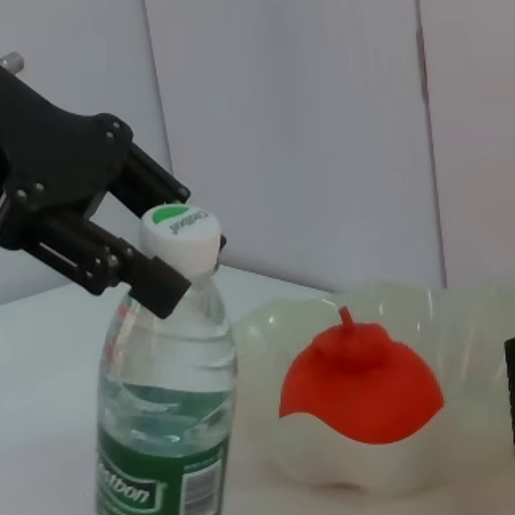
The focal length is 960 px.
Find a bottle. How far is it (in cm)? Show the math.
Location: (166, 381)
Edge pixels: (99, 395), (233, 398)
Size in the image = sqrt((233 - 99)^2 + (398 - 395)^2) = 134 px
Physical size: about 5.6 cm
Distance from the camera = focal length * physical size / size in the image = 960 * 5.6 / 134 = 40.1 cm
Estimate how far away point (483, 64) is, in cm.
61.4
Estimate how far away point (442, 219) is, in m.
0.687
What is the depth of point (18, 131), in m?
0.367
